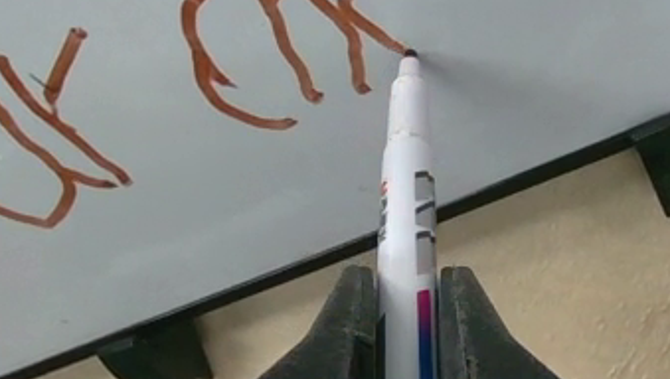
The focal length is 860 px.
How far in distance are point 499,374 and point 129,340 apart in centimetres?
18.0

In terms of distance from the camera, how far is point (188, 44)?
18.9 centimetres

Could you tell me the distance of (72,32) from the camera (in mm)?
187

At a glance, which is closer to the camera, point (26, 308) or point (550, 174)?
point (550, 174)

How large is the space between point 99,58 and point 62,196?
0.149 feet

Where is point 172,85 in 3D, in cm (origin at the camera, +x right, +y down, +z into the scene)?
(-3.6, -2.3, 19.7)

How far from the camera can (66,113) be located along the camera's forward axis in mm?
203

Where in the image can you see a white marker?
(406, 204)

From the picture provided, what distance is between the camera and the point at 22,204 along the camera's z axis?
22.3 cm

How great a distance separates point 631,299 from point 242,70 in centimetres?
12.5

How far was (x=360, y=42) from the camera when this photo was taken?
18.9 cm

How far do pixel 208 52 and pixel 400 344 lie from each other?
0.340 ft

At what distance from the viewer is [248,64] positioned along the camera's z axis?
0.633 ft

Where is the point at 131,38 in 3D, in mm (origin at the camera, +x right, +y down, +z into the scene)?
(-43, -32, 188)

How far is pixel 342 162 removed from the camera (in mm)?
214

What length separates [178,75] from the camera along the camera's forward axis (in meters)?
0.20

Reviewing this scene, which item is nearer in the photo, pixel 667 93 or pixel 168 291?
pixel 667 93
